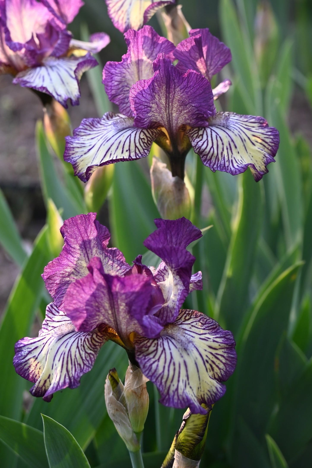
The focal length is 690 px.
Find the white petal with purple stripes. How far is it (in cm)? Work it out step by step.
Position in the image: (189, 360)
Edges: (156, 385), (229, 331)
Size in pixels = √((229 − 156)² + (385 − 331)²) = 91 px
Physical size ≈ 4.6 cm
Depth = focal length × physical size ÷ size in pixels = 690 × 4.6 ÷ 91 = 34.9 cm
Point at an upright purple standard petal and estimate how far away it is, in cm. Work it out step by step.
Position in the image: (174, 263)
Edges: (172, 321), (174, 220)
Size in pixels = √((174 − 172)² + (321 − 220)²) = 101 px
Physical size ≈ 5.3 cm
Depth = focal length × physical size ÷ size in pixels = 690 × 5.3 ÷ 101 = 36.2 cm
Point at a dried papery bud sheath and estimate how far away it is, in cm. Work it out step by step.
Position in the image: (119, 411)
Edges: (109, 372), (132, 450)
Size in pixels = √((132 − 109)² + (450 − 372)²) = 81 px
Physical size ≈ 4.5 cm
Depth = focal length × physical size ÷ size in pixels = 690 × 4.5 ÷ 81 = 38.3 cm
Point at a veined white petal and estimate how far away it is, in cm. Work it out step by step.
Position in the image: (235, 143)
Edges: (189, 137), (277, 148)
Size in pixels = √((277 − 189)² + (148 − 137)²) = 89 px
Physical size ≈ 5.3 cm
Depth = focal length × physical size ÷ size in pixels = 690 × 5.3 ÷ 89 = 41.1 cm
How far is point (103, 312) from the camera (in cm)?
34.8
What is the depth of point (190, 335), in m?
0.35
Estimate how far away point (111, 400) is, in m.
0.38
